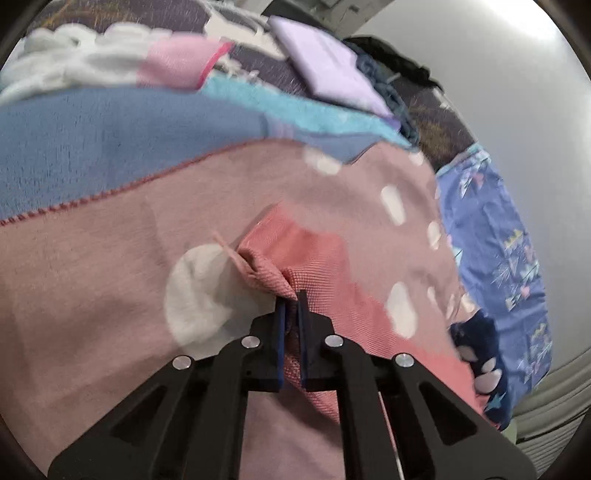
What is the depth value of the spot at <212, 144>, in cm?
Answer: Roughly 13 cm.
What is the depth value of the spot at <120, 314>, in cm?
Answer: Roughly 7 cm.
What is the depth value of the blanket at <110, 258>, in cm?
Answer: Roughly 7 cm.
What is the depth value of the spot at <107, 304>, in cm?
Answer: Roughly 6 cm.
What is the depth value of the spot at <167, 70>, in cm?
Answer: Roughly 10 cm.
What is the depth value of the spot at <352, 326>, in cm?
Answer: Roughly 15 cm.
